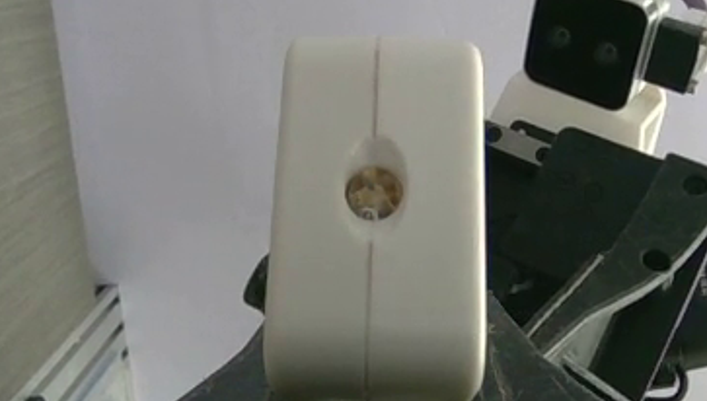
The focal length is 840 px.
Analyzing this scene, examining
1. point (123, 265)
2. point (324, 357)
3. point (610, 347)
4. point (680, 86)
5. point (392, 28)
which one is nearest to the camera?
point (324, 357)

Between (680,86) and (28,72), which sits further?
(28,72)

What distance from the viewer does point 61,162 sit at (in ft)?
2.548

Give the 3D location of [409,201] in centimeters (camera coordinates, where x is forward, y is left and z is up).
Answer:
(7.4, -0.5, 0.0)

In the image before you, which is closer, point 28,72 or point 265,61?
point 28,72

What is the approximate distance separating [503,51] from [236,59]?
25.6 centimetres

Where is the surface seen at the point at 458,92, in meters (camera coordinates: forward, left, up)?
(0.077, -0.010, 0.010)

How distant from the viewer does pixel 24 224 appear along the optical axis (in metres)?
0.695

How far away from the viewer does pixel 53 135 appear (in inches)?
29.92

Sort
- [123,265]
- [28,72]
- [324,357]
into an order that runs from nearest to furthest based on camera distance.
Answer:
1. [324,357]
2. [28,72]
3. [123,265]

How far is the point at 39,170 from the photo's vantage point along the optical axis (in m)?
0.727

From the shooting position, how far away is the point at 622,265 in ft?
0.756

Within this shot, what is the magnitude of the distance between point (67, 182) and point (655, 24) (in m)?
0.625

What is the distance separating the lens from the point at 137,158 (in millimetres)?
844

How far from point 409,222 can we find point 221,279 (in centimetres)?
82.2

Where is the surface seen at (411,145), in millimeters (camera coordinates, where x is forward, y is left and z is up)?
(76, -5, 5)

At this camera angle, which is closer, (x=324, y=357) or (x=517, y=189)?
(x=324, y=357)

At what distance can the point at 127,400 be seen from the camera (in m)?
0.900

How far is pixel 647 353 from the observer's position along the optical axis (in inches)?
9.81

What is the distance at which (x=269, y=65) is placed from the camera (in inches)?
32.11

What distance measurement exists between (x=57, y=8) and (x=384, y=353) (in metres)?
0.798

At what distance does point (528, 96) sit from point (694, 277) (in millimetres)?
95

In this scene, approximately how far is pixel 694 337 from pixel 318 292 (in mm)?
287
